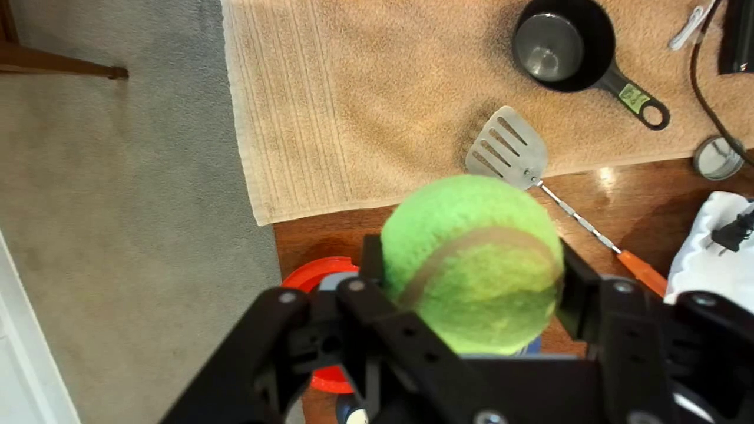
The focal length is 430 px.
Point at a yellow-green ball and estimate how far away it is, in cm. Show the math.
Pixel: (472, 265)
Edge pixels: (403, 202), (550, 320)
Size in pixels = √((550 − 403)² + (320 − 202)²) = 189 px
Real size ≈ 6.4 cm
Depth = focal length × real size / size in pixels = 430 × 6.4 / 189 = 14.6 cm
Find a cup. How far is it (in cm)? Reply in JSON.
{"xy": [565, 43], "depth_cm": 41.0}
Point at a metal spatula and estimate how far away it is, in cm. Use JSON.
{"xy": [510, 147], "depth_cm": 42.1}
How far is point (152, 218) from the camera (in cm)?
132.3
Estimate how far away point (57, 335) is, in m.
1.416
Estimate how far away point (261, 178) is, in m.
0.454
